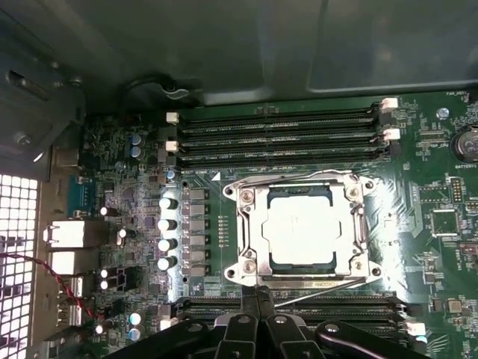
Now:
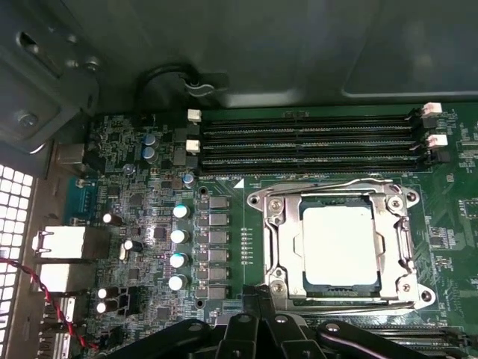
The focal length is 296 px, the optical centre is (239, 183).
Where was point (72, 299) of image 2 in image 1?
[80, 279]
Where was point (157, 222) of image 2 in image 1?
[146, 212]
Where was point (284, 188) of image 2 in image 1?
[255, 180]
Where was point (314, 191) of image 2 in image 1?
[281, 182]
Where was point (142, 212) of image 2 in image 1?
[134, 204]
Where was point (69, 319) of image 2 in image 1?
[79, 294]
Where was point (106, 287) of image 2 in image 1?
[107, 268]
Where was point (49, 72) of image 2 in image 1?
[38, 98]
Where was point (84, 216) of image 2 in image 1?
[85, 209]
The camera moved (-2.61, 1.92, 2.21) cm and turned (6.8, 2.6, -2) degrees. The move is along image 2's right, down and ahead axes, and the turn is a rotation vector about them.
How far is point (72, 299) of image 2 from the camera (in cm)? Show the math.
In image 1: (80, 279)
Lens distortion: small
Corrected for the turn = (80, 279) rotated by (-6.8, -2.6, 2) degrees = (50, 316)
Parallax in x = 50 - 72 = -22 px
Pixels from centre = 50 - 239 = -189 px
Depth = (focal length * move right - pixels from centre * move ahead) / parallax = (296 * (-2.61) - (-189) * 2.21) / (-22) = (-772.56 - (-417.69)) / (-22) = -354.87 / (-22) = 16.1 cm
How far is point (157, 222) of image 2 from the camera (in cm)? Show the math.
In image 1: (146, 212)
Lens distortion: small
Corrected for the turn = (146, 212) rotated by (-6.8, -2.6, 2) degrees = (128, 245)
Parallax in x = 128 - 157 = -29 px
Pixels from centre = 128 - 239 = -111 px
Depth = (focal length * move right - pixels from centre * move ahead) / parallax = (296 * (-2.61) - (-111) * 2.21) / (-29) = (-772.56 - (-245.31)) / (-29) = -527.25 / (-29) = 18.2 cm
